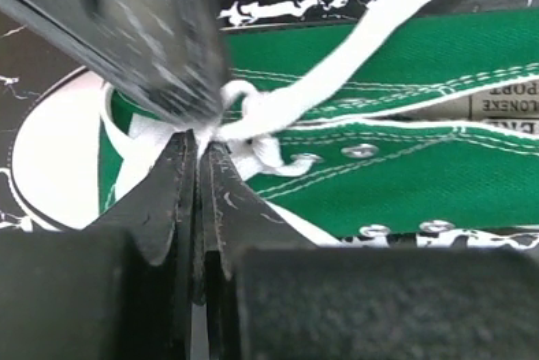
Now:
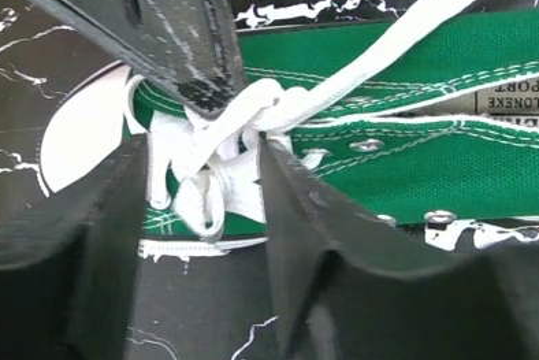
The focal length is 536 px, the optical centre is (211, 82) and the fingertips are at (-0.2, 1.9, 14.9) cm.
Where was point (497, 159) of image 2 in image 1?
[498, 167]
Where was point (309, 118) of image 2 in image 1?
[299, 119]
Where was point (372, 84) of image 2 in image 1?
[365, 85]
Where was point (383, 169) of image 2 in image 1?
[377, 176]
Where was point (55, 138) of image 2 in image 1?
[27, 142]
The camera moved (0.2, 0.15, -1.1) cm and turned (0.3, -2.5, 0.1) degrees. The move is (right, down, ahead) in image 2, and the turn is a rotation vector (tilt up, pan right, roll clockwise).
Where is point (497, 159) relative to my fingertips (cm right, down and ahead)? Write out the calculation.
Match in image 1: (498, 167)
Lens distortion: small
Corrected for the turn = (498, 167) rotated by (-0.3, 2.5, -0.1) degrees = (529, 172)
Parallax in x = 529 - 497 = 32 px
Pixels from centre = 529 - 211 = 318 px
Depth = (focal length * move right - pixels from centre * move ahead) / parallax = (536 * 0.2 - 318 * (-1.1)) / 32 = (107.2 - (-349.8)) / 32 = 457 / 32 = 14.3 cm
Right of the camera = (x - centre x) * depth / focal length = (497 - 211) * 14.3 / 536 = 7.6 cm
Down from the camera = (y - centre y) * depth / focal length = (159 - 82) * 14.3 / 536 = 2.1 cm
From the fingertips = (right, down, depth) - fingertips = (7.6, 2.1, 14.3) - (-0.2, 1.9, 14.9) = (7.8, 0.2, -0.6) cm
If I closed now, would that point be between the fingertips? no
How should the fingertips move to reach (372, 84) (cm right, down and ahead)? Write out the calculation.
Match in image 1: (365, 85)
Lens distortion: small
Corrected for the turn = (365, 85) rotated by (-0.3, 2.5, -0.1) degrees = (391, 88)
Parallax in x = 391 - 372 = 19 px
Pixels from centre = 391 - 211 = 180 px
Depth = (focal length * move right - pixels from centre * move ahead) / parallax = (536 * 0.2 - 180 * (-1.1)) / 19 = (107.2 - (-198)) / 19 = 305.2 / 19 = 16.1 cm
Right of the camera = (x - centre x) * depth / focal length = (372 - 211) * 16.1 / 536 = 4.8 cm
Down from the camera = (y - centre y) * depth / focal length = (84 - 82) * 16.1 / 536 = 0.1 cm
From the fingertips = (right, down, depth) - fingertips = (4.8, 0.1, 16.1) - (-0.2, 1.9, 14.9) = (5.0, -1.8, 1.2) cm
If I closed now, would that point be between the fingertips? no
